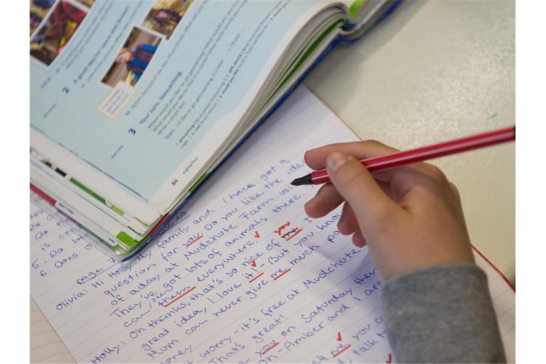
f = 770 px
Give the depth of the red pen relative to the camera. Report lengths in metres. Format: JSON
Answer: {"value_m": 0.471}
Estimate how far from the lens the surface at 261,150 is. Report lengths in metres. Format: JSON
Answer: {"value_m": 0.610}
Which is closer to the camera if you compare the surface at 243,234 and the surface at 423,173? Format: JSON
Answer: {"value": "surface at 423,173"}
